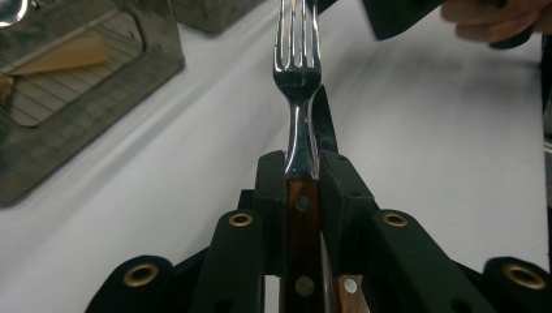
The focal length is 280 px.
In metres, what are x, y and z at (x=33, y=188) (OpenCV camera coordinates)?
(-0.135, 0.018, 0.156)

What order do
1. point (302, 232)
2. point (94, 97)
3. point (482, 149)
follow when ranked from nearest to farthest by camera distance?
point (302, 232) → point (94, 97) → point (482, 149)

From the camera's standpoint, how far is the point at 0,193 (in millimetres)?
143

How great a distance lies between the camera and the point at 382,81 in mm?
231

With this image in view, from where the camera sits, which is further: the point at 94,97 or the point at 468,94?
the point at 468,94

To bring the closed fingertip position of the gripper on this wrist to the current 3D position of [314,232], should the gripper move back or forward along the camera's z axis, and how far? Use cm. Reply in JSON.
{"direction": "back", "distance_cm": 2.5}

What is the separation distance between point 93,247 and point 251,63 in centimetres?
17.2

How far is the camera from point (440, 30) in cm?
27.9

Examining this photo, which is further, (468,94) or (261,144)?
(468,94)

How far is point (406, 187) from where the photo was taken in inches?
6.81

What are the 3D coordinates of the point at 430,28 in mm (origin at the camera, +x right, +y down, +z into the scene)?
(155, -129, 281)

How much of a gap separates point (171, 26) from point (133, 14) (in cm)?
3.3

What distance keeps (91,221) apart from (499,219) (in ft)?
0.75

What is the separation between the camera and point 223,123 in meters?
0.20

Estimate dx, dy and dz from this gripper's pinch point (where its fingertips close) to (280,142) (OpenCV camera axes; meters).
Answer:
(-0.007, -0.016, 0.074)

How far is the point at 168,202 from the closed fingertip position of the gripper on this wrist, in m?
0.09

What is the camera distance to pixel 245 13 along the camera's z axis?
280mm

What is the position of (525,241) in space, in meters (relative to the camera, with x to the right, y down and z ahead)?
(0.139, 0.048, 0.157)

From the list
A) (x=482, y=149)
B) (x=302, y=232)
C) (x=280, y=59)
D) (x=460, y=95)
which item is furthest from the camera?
(x=460, y=95)

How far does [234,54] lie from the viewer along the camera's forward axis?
0.795 feet

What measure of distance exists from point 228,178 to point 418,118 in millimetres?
146

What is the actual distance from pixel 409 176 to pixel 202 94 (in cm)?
15.4

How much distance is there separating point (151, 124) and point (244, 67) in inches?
3.48

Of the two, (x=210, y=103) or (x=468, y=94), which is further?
(x=468, y=94)

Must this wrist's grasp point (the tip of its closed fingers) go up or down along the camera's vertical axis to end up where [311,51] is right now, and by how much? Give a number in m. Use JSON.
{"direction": "up", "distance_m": 0.058}

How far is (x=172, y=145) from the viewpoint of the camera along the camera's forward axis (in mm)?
182

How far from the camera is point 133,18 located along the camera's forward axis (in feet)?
0.54
